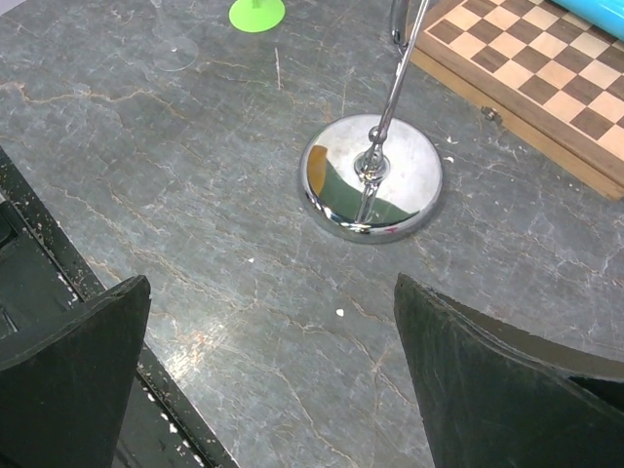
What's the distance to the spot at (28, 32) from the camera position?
54.8 cm
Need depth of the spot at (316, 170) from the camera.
42.8 cm
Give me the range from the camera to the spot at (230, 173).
44.9 cm
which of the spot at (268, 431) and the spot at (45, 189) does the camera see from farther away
The spot at (45, 189)
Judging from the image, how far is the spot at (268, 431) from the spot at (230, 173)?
25.7 cm
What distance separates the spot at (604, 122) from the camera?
44.4 cm
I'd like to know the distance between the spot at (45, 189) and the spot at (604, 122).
58.9 cm
